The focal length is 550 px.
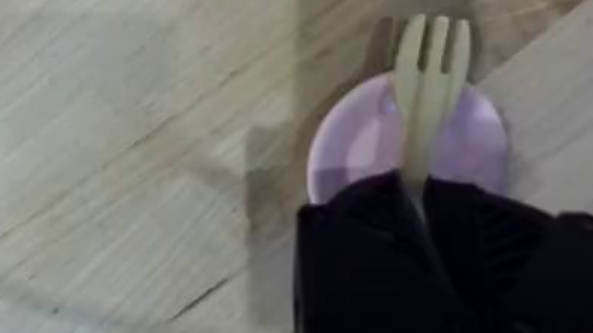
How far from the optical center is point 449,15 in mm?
208

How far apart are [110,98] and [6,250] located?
2.86 inches

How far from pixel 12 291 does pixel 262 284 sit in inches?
3.88

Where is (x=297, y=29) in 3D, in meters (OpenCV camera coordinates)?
(0.000, -0.051, 0.201)

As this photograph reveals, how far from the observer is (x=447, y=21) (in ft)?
0.639

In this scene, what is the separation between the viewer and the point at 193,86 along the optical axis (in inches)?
7.96

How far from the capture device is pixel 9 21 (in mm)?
187

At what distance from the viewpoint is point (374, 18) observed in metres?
0.204

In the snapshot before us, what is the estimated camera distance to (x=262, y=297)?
23.1 cm

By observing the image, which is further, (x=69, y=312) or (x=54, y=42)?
(x=69, y=312)

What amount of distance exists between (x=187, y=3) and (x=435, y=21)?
89 mm

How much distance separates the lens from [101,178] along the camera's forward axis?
0.681 feet

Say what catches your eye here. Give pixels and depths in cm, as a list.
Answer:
- fork (426,83): 19.8 cm

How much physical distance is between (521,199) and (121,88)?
6.63 inches

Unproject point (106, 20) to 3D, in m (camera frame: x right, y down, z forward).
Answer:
(-0.068, -0.052, 0.192)

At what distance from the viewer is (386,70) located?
0.689 feet

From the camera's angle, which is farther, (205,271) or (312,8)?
(205,271)
